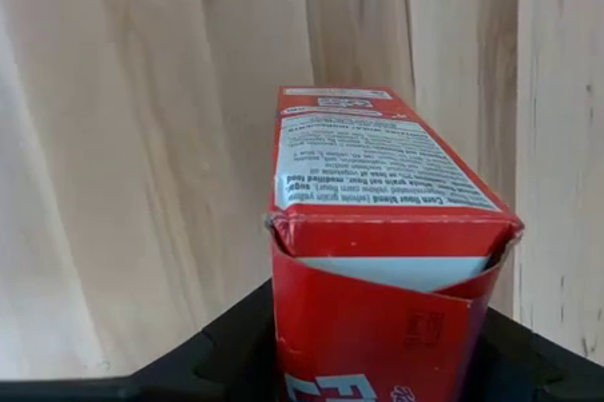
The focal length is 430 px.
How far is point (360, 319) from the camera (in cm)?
6.6
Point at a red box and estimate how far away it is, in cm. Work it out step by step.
Position in the image: (394, 230)
Edges: (273, 273), (497, 273)
Apparent span = 497 - 273 = 224 px
Real span ≈ 3.4 cm
Depth = focal length * real span / apparent span = 430 * 3.4 / 224 = 6.5 cm
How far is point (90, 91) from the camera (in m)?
0.20
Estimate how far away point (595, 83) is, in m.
0.19
